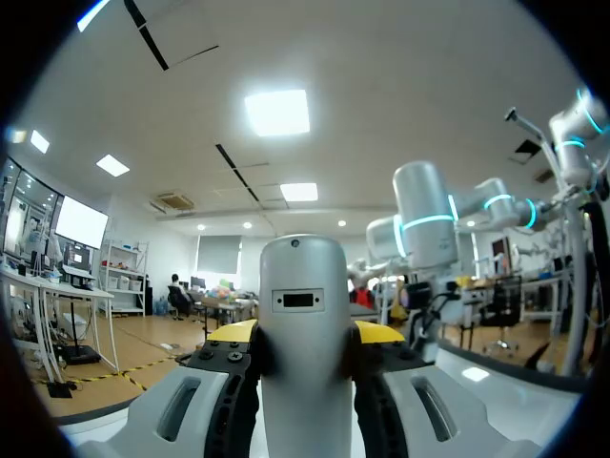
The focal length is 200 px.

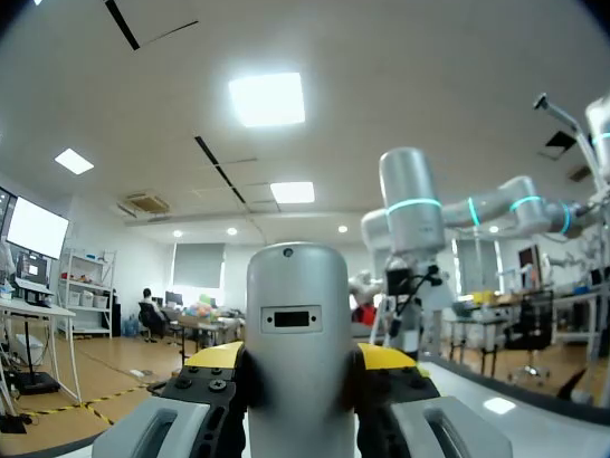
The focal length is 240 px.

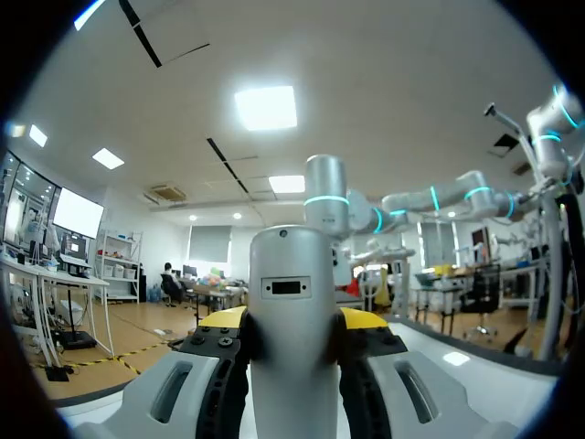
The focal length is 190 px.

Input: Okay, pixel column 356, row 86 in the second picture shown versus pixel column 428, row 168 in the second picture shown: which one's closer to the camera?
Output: That would be pixel column 428, row 168 in the second picture shown.
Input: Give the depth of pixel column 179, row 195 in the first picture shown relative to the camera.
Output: 3.38 metres or so.
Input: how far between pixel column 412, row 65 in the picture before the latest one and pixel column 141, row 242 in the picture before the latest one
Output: roughly 5.87 metres
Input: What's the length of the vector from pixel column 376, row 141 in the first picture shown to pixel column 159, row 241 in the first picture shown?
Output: Straight line: 5.29 metres.
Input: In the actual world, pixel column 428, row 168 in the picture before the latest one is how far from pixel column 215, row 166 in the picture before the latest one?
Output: My estimate is 2.93 metres.
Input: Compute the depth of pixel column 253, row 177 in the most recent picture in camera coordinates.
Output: That's 3.33 metres.
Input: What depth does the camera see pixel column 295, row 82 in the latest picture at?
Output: Its depth is about 1.51 metres.
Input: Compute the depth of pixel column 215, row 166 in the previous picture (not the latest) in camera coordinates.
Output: 2.86 metres or so.
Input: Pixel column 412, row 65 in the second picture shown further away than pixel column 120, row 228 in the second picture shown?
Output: No
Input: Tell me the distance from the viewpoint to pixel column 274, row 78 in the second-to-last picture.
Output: It's roughly 1.59 metres from the lens.
